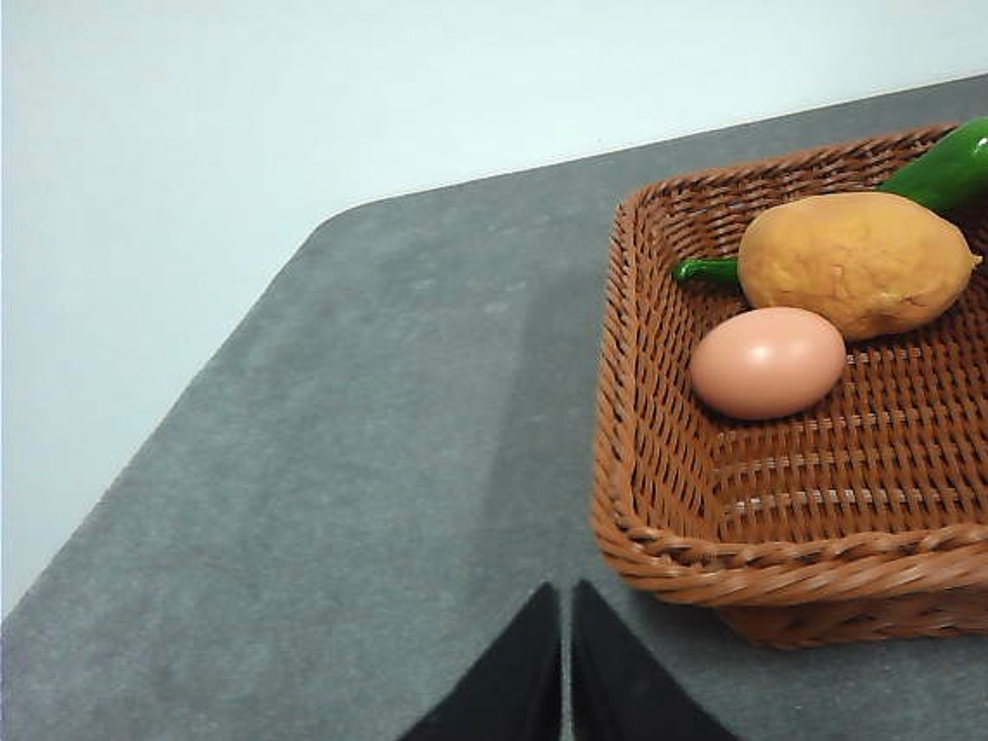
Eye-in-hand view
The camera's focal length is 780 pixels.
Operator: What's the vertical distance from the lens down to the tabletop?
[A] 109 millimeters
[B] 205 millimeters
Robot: B
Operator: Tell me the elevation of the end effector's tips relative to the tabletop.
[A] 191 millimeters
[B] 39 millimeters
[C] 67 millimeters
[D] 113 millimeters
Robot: D
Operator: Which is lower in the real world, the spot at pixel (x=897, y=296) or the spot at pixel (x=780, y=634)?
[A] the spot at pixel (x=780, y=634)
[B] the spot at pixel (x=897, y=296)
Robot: A
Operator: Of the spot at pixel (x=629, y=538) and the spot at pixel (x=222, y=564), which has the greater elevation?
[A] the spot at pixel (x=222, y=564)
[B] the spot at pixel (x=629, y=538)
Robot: B
